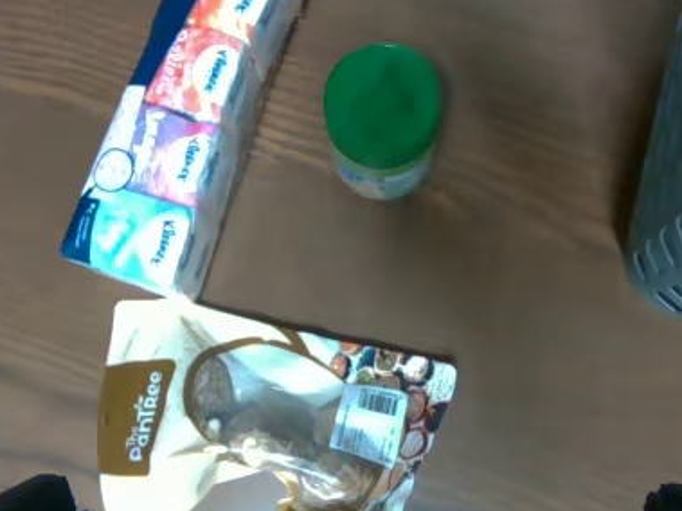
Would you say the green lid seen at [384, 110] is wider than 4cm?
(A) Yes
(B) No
A
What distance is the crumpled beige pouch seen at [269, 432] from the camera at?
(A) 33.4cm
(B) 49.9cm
A
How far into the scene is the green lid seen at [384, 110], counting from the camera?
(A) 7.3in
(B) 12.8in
B
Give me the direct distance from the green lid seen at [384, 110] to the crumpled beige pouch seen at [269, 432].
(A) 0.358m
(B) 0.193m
B
